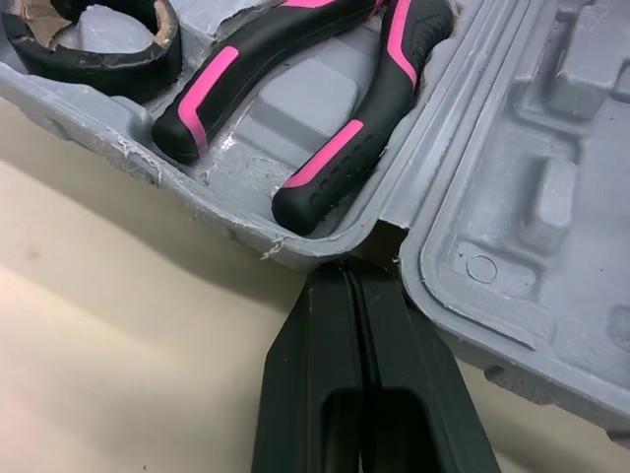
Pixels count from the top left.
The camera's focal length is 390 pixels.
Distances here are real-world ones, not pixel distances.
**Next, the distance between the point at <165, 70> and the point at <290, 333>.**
0.08 m or so.

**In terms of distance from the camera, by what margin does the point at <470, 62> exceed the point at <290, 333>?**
About 0.04 m further away.

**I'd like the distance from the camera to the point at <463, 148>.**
Its depth is about 0.10 m.

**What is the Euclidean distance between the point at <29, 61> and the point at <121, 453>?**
Roughly 0.10 m in a straight line.

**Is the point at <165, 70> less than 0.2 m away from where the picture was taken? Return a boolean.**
true

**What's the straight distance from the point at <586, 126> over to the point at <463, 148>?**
0.05 m or so.

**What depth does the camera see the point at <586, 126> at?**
Maybe 0.12 m.

